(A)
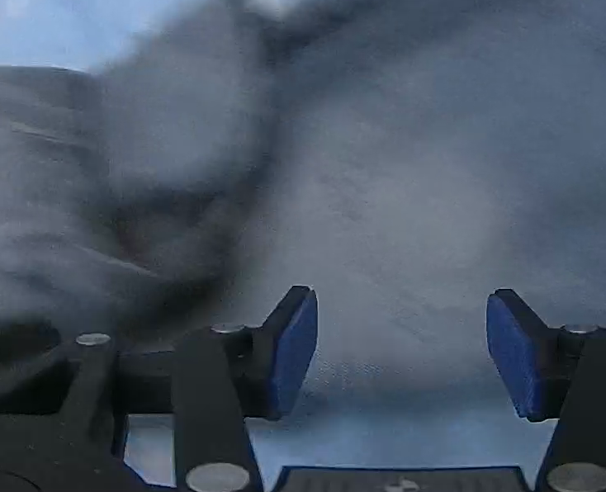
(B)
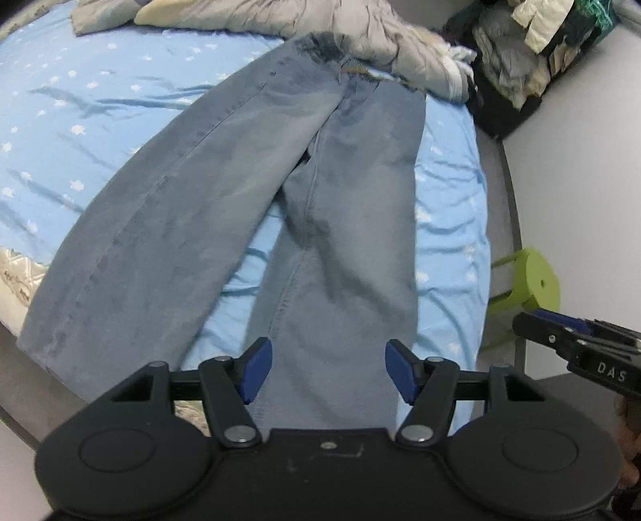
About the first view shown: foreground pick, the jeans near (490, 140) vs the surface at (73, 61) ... jeans near (490, 140)
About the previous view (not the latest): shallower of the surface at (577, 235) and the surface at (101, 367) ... surface at (101, 367)
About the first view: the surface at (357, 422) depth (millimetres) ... 257
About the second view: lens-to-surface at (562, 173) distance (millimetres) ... 1322
